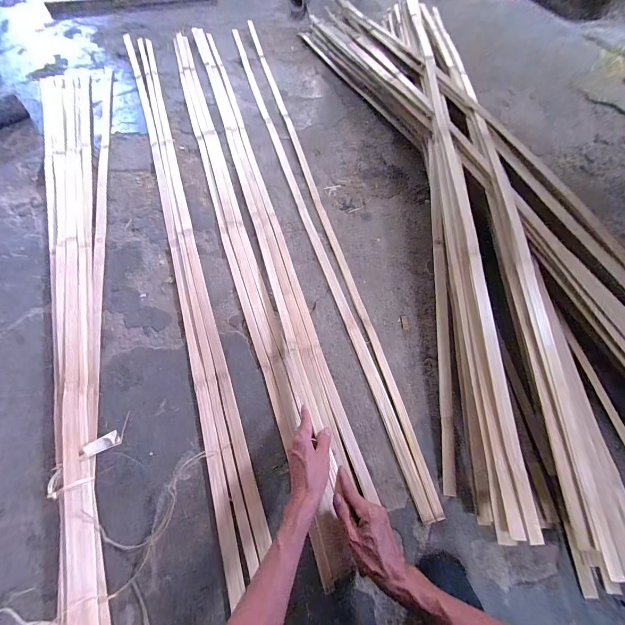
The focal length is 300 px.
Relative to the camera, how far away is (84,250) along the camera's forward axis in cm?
76.6

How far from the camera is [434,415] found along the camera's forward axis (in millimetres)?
589

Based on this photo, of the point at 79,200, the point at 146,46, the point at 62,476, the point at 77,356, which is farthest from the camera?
the point at 146,46

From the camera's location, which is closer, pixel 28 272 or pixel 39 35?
pixel 28 272

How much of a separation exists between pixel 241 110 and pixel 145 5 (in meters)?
1.092

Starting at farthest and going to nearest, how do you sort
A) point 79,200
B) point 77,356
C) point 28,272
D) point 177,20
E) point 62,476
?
point 177,20 → point 79,200 → point 28,272 → point 77,356 → point 62,476

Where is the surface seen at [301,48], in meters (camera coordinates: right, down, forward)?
(-0.047, -1.136, 1.289)

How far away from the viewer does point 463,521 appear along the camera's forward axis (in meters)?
0.509

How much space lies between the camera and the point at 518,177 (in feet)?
2.475

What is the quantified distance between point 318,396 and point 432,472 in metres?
0.243

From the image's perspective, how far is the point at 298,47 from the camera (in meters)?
1.293

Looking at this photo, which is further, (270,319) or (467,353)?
(270,319)

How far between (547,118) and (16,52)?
215.4 cm

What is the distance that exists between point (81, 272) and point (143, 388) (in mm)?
351

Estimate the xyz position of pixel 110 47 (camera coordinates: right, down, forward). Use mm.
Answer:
(-882, -1158, 1311)

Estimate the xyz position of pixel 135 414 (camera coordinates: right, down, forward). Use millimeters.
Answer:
(-347, 201, 588)

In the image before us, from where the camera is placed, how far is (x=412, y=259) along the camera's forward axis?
0.777 m

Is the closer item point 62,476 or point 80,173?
point 62,476

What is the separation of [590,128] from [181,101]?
1.447m

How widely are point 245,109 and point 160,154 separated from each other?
356 millimetres

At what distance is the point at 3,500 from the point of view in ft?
1.743

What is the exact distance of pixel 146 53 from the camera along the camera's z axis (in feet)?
4.088

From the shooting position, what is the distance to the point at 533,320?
57.1 centimetres
